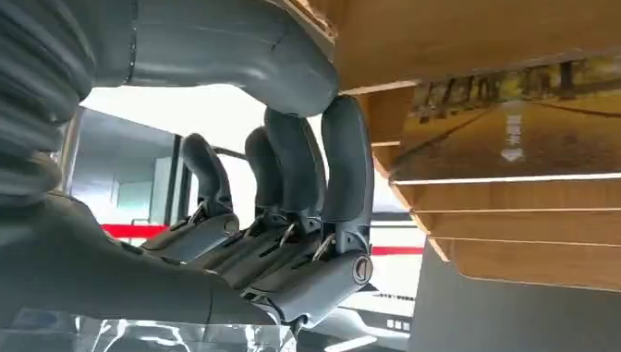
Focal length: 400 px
Input: I'm wondering how far the card at 545,117 is from the point at 496,348. I need it in m. A rough figure will do.
Output: 0.22 m
Input: If I'm looking through this camera, how far away is the card at 545,117 (m)? A rough figure will do.
Output: 0.09 m
Input: Determine the distance from the point at 603,254 to the point at 406,11. I need it in m. A rough figure will do.
Output: 0.15 m
